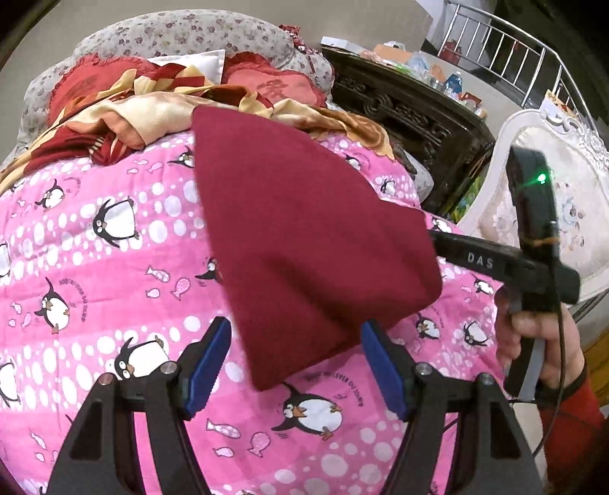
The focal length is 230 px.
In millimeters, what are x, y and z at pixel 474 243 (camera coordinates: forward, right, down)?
(121, 120, -11)

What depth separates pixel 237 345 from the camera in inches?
6.81

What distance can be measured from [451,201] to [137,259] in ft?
4.634

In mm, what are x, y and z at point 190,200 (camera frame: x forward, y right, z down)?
(206, -101, -58)

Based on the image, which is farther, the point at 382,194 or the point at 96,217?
the point at 382,194

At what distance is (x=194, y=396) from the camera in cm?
6.4

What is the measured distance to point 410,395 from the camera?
2.42 inches

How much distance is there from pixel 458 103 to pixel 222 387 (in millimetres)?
1081

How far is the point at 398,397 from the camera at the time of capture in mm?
64

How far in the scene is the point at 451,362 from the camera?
0.228 m

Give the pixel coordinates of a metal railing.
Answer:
(513, 50)

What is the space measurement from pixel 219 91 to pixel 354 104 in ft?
3.180

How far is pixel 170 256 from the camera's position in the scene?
0.632 feet

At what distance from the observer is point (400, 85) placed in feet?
2.451

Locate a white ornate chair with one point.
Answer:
[563, 198]

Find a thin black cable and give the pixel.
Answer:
[561,380]

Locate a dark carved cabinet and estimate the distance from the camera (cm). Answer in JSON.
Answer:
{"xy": [403, 110], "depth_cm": 80.8}

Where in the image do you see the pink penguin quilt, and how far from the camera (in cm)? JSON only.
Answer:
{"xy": [95, 266], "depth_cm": 16.2}

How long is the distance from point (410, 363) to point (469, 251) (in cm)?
9.9

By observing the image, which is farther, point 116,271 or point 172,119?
point 172,119

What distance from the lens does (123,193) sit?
0.183 m

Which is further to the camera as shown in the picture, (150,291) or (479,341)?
(479,341)

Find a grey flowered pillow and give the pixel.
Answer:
(182,34)
